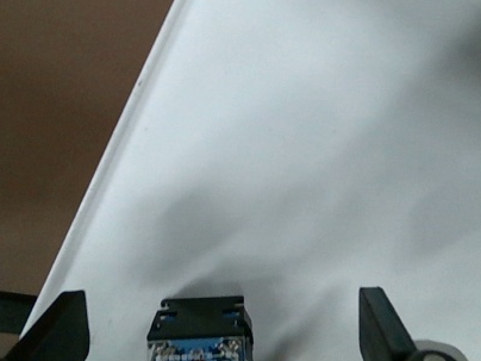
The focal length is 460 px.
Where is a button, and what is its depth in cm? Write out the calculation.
Position in the image: (199, 356)
Endpoints: (148, 356), (251, 351)
Apparent size = √((251 − 148)² + (356 − 351)²) = 103 px
Actual size ≈ 4.2 cm
Depth = focal length × actual size / apparent size = 460 × 4.2 / 103 = 18.8 cm
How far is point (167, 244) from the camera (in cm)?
21.2
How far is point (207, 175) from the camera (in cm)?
20.9
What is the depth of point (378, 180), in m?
0.209
